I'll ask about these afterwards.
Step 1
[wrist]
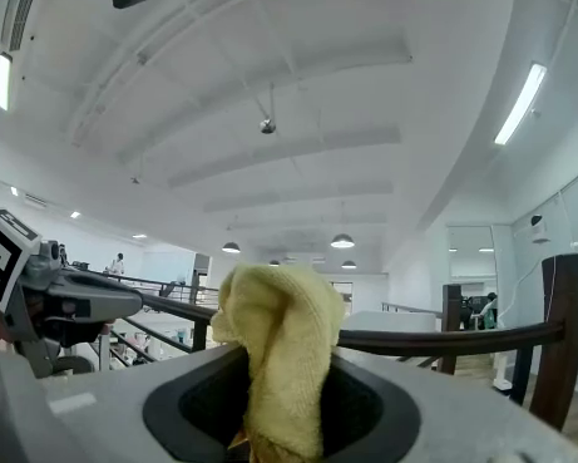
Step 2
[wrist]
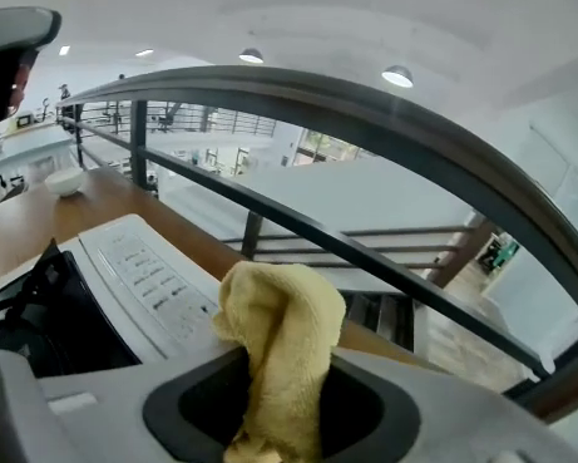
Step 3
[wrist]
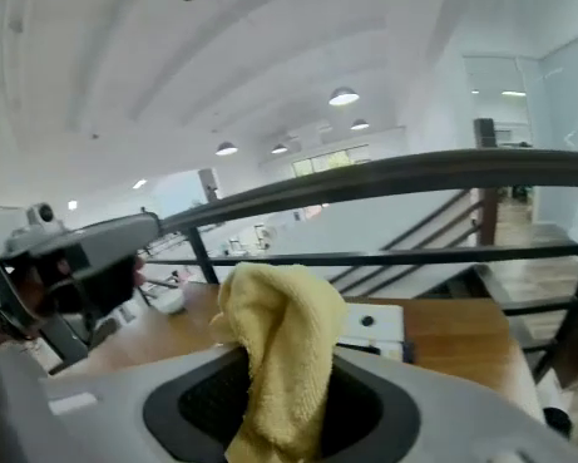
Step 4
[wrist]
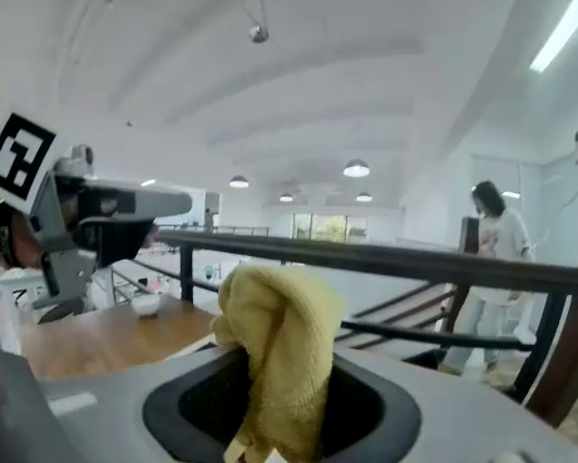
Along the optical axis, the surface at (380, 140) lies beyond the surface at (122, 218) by 4.12 m.
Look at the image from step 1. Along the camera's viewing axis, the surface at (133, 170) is 3.91 m out.
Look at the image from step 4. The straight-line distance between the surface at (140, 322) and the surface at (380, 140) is 5.28 m.
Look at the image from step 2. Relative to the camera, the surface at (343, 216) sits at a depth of 1.79 m.
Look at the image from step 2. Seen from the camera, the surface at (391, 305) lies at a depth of 1.53 m.
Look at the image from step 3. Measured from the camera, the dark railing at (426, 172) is 0.33 m away.
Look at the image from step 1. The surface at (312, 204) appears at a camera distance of 4.77 m.
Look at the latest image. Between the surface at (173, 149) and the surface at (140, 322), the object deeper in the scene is the surface at (173, 149).
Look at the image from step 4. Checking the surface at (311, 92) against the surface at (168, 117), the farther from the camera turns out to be the surface at (168, 117).
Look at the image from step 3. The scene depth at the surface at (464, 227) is 1.42 m.
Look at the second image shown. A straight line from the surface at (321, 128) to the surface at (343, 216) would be 1.61 m long.
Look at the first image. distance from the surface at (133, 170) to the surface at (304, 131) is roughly 4.17 m
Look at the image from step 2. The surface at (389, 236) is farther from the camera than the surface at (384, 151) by 1.41 m.
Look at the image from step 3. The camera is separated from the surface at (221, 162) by 6.04 m.
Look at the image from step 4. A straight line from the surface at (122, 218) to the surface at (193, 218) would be 7.14 m long.
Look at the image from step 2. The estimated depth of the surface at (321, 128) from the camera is 0.25 m.
